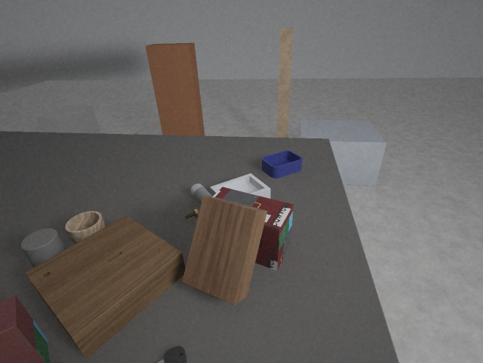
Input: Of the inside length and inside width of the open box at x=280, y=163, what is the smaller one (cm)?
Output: 5.0 cm
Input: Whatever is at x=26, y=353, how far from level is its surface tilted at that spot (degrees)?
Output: 90°
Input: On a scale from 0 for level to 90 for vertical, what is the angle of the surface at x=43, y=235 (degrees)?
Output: 0°
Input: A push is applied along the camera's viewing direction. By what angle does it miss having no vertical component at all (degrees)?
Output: 31°
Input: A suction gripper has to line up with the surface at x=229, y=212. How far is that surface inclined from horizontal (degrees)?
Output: 54°
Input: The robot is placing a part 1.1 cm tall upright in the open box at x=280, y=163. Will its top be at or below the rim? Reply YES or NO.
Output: YES
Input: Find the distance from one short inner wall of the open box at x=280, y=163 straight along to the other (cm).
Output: 7.2 cm
